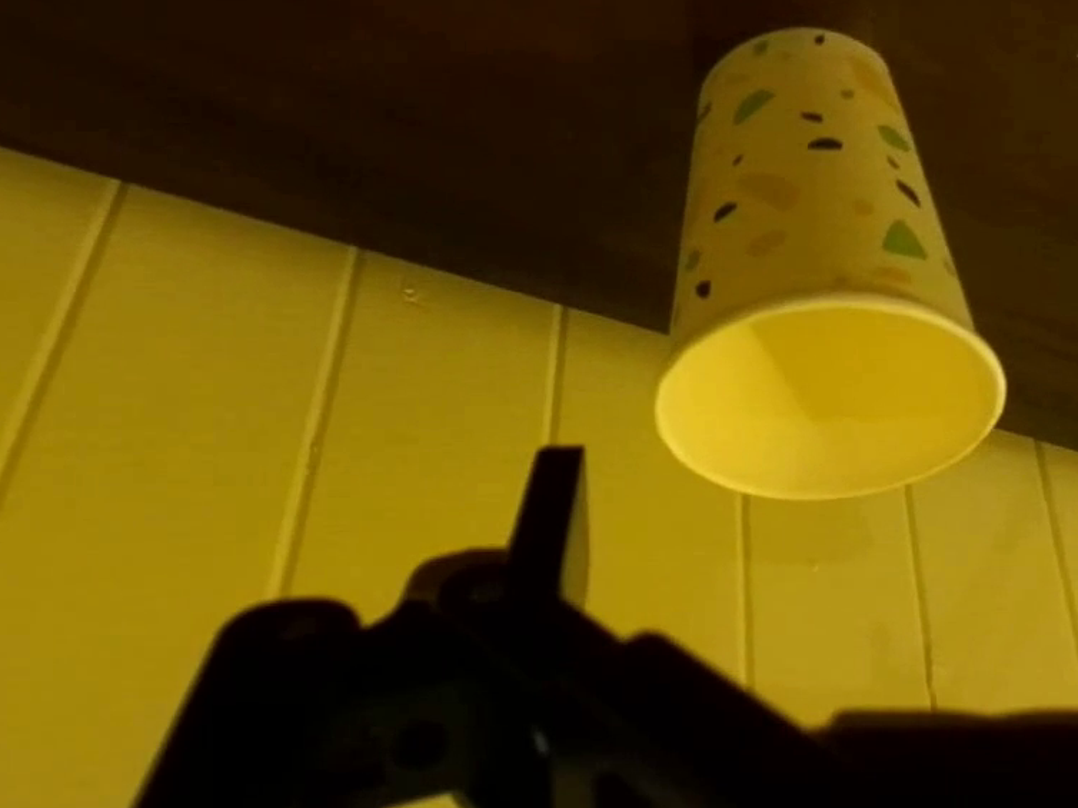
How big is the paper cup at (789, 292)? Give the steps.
Physical size ≈ 12.6 cm
Opposite edges: (708, 79), (865, 492)
Apparent size = √((865 − 708)² + (492 − 79)²) = 442 px
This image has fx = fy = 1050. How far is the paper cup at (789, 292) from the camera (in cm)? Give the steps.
Depth = focal length × physical size / apparent size = 1050 × 12.6 / 442 = 29.9 cm
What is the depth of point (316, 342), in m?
0.37
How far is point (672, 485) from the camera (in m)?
0.41
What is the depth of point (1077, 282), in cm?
38.9
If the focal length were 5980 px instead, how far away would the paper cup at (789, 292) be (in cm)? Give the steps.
Depth = focal length × physical size / apparent size = 5980 × 12.6 / 442 = 170.5 cm
